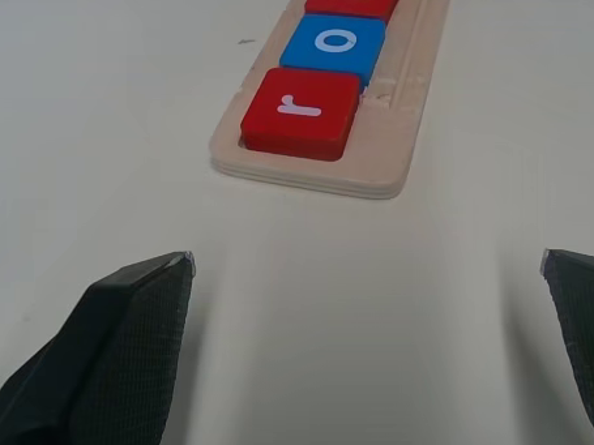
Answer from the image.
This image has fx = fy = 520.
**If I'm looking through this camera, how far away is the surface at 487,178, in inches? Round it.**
6 inches or so.

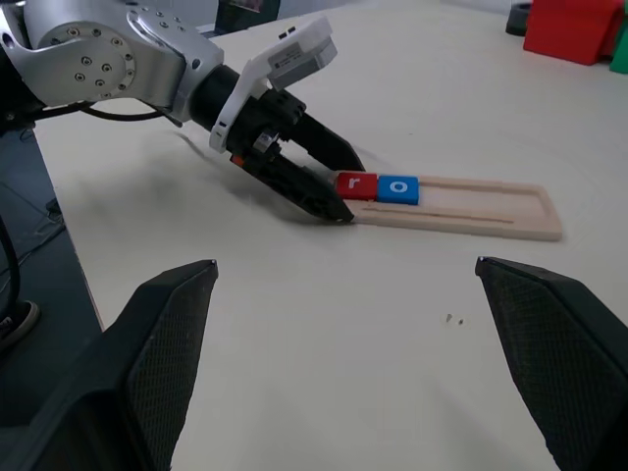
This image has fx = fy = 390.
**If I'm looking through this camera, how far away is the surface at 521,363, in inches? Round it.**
3 inches or so.

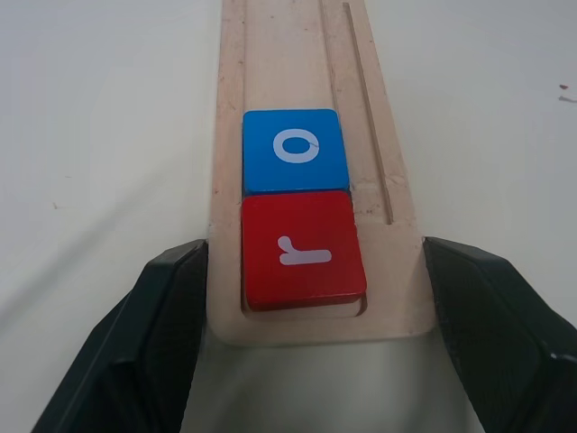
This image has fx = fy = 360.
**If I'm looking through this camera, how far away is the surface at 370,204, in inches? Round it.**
4 inches or so.

